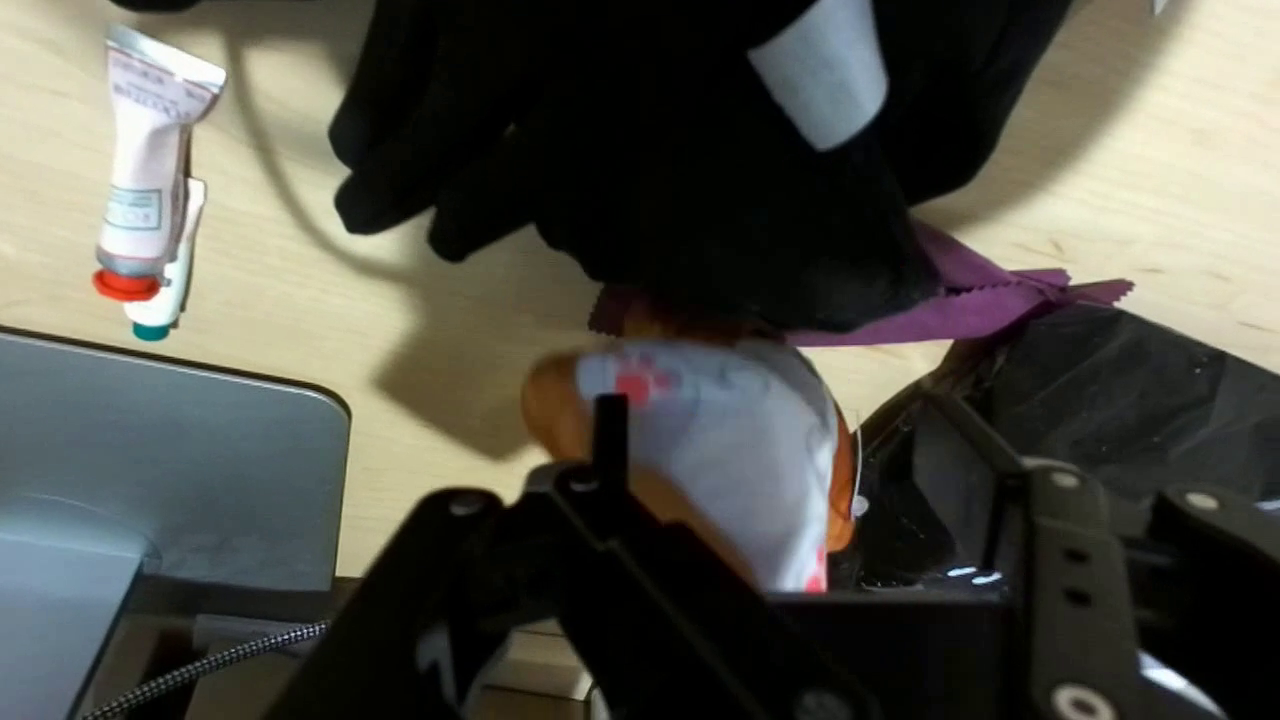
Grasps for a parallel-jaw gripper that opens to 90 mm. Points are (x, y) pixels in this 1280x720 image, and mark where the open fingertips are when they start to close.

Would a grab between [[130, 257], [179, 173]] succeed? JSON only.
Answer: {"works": false, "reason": "too_narrow"}

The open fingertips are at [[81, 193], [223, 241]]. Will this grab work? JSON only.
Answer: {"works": true}

